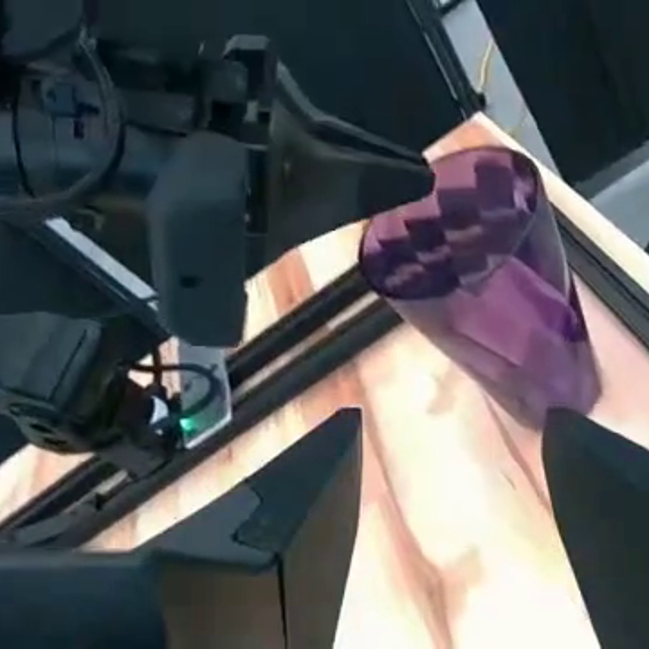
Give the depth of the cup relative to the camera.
Roughly 24.2 cm from the viewpoint.
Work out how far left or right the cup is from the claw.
It comes to 3.0 cm right.
